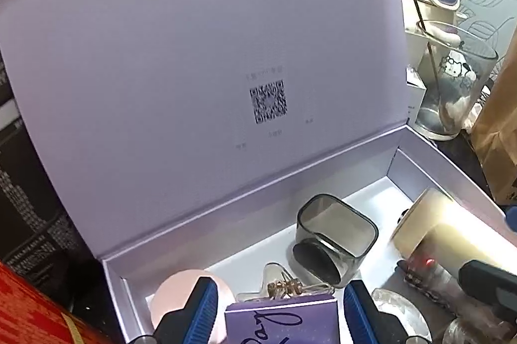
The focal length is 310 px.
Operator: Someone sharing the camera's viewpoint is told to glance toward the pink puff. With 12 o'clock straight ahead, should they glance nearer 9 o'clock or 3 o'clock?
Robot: 9 o'clock
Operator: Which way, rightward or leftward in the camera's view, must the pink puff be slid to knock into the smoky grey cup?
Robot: rightward
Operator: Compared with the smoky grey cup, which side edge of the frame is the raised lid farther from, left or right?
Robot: right
